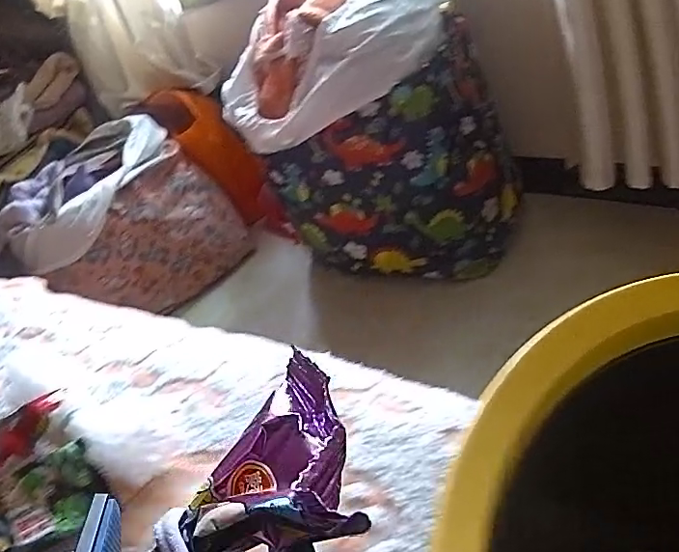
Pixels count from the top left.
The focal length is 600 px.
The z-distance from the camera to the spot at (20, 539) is 22.9 cm.
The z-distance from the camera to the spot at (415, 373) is 103.4 cm.
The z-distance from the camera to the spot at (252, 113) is 107.9 cm.
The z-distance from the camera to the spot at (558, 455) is 22.0 cm.
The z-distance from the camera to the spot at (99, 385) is 34.3 cm.
